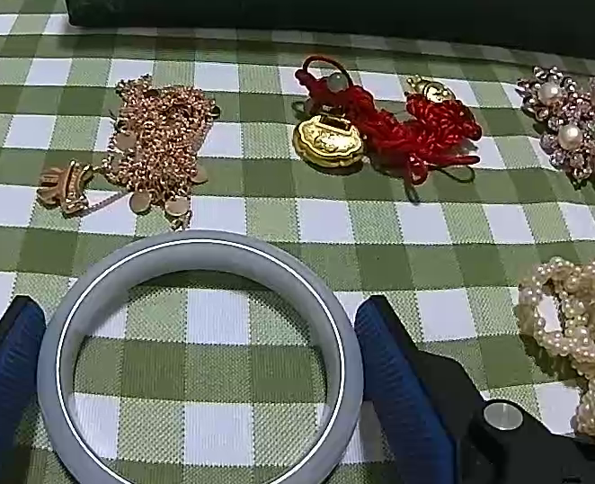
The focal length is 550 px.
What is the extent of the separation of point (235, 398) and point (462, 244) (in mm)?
76

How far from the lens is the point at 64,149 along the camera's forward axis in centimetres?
15.0

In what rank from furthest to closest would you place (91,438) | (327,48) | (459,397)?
(327,48) > (91,438) > (459,397)

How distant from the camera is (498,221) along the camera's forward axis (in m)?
0.159

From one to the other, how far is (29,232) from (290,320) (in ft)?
0.232

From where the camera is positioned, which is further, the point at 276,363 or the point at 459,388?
the point at 276,363

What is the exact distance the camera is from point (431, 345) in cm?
13.4

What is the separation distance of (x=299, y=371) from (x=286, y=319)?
0.013 m

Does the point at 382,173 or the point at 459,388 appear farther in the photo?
the point at 382,173

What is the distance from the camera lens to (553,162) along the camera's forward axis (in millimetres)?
177

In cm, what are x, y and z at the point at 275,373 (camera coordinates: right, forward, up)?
(-0.4, 12.4, -3.0)

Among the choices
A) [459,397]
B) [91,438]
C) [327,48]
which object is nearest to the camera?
[459,397]

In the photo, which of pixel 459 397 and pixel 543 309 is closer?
pixel 459 397

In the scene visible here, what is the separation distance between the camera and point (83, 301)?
0.119 metres

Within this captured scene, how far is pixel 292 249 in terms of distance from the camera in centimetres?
14.4

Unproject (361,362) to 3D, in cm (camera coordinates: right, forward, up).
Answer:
(1.5, 12.1, -2.7)

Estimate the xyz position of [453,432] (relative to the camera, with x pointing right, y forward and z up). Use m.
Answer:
(0.024, 0.079, -0.029)

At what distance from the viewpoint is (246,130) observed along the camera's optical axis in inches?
6.48

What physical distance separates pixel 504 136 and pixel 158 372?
13.7 cm

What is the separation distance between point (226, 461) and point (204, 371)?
2.2 cm

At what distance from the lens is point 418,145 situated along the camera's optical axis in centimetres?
16.2

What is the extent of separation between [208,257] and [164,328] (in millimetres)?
20

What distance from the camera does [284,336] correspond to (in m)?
0.130
